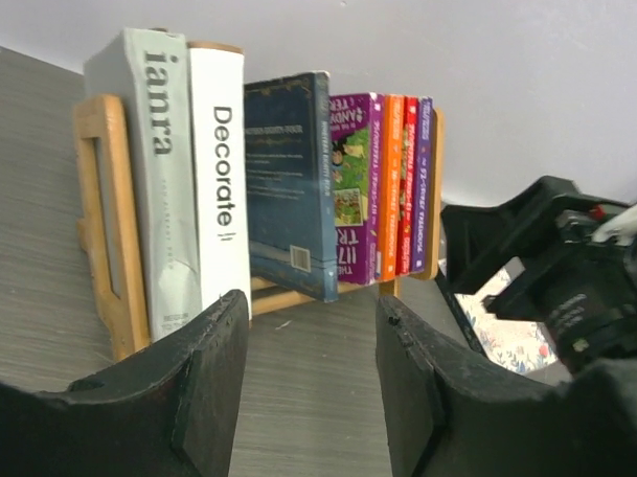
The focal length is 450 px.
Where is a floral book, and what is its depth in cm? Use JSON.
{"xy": [510, 340], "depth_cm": 65.9}
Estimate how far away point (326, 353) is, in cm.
54.7
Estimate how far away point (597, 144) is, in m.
0.776
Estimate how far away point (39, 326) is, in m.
0.428
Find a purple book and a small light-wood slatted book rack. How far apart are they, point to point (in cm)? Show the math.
Purple book: at (356, 109), depth ~ 44.5 cm
Small light-wood slatted book rack: at (100, 125), depth ~ 31.4 cm
Difference across the image ~ 19.6 cm
Depth difference = 44.5 - 31.4 = 13.1 cm
Total distance = sqrt(difference across the image**2 + depth difference**2) = sqrt(19.6**2 + 13.1**2) = 23.6 cm
